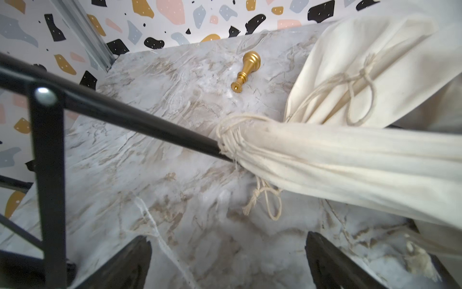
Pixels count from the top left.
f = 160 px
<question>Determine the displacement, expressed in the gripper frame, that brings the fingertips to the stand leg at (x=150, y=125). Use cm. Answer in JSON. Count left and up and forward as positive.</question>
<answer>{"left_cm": 4.5, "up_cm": 5.8, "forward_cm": 2.7}</answer>
